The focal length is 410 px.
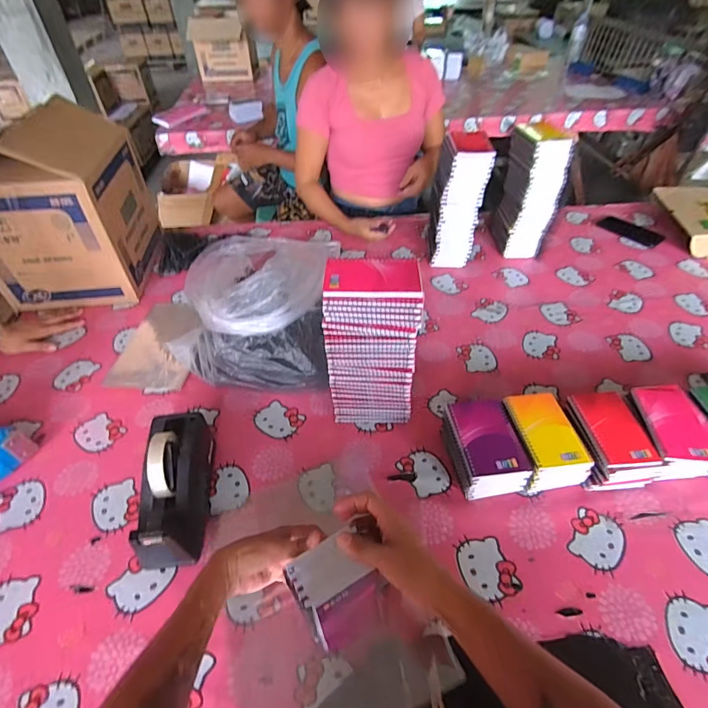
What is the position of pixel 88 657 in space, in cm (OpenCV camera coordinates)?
(-32.9, 37.5, 50.9)

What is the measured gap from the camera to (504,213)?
3.647 ft

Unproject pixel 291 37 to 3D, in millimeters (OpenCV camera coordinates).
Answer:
(-223, -1120, 1460)

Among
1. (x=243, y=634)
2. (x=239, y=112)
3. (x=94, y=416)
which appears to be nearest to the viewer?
(x=243, y=634)

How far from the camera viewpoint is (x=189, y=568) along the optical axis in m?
0.578

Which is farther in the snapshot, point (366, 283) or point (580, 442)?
point (580, 442)

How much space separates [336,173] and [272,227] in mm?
252

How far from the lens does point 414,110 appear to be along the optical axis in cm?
116.0

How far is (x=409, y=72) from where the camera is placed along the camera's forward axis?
1.135 metres

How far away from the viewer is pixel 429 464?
68.6 centimetres

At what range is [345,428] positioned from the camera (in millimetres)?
736

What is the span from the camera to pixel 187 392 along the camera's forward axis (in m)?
0.803

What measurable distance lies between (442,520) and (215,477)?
1.199ft

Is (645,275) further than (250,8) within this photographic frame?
No

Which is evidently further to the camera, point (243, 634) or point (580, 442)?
point (580, 442)

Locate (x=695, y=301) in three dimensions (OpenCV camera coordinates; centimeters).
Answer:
(81.8, -12.7, 98.7)

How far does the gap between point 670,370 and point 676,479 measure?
270mm

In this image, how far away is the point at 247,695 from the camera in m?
0.481

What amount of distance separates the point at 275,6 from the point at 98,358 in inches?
52.33

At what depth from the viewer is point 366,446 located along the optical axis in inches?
28.01

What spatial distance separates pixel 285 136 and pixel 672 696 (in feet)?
6.139

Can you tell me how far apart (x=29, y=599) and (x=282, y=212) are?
4.862 ft

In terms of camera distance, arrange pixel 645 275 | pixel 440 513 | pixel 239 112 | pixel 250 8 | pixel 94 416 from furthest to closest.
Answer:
pixel 239 112 → pixel 250 8 → pixel 645 275 → pixel 94 416 → pixel 440 513
